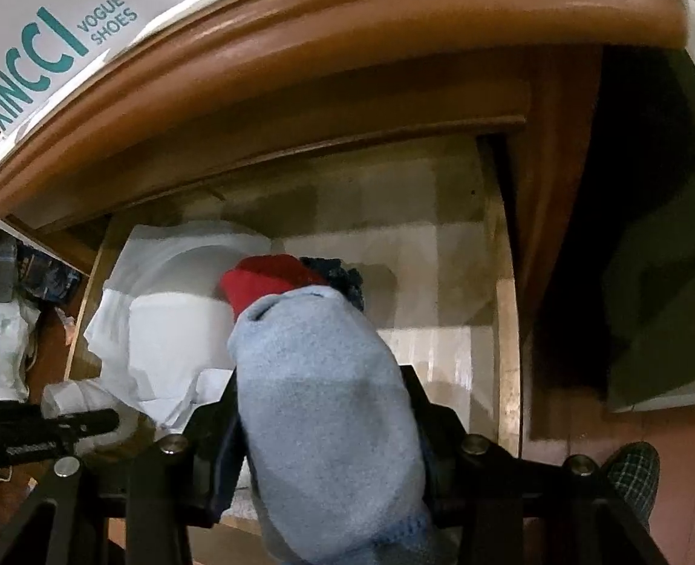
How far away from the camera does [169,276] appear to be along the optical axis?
0.270m

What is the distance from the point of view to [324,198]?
32.9 cm

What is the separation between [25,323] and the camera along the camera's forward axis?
783mm

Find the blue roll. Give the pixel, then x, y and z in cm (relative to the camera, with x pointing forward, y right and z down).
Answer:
(330, 436), at (8.7, -0.4, 3.8)

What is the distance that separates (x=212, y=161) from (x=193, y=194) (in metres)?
0.225

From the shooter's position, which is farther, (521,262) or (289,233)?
(289,233)

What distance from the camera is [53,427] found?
6.31 inches

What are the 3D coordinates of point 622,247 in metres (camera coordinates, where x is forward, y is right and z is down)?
(0.284, 0.264, -0.031)

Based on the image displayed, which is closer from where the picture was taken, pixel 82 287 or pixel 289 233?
pixel 289 233

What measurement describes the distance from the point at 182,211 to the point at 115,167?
226 mm

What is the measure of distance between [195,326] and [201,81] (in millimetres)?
186

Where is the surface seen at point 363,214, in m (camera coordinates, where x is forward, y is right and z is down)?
(0.309, 0.013, -0.057)

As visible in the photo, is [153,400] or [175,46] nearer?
[175,46]

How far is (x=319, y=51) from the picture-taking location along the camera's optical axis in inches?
3.17

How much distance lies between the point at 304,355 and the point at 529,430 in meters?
0.436

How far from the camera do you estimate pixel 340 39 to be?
0.254ft

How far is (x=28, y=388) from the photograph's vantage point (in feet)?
2.644

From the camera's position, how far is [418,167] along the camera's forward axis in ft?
1.009
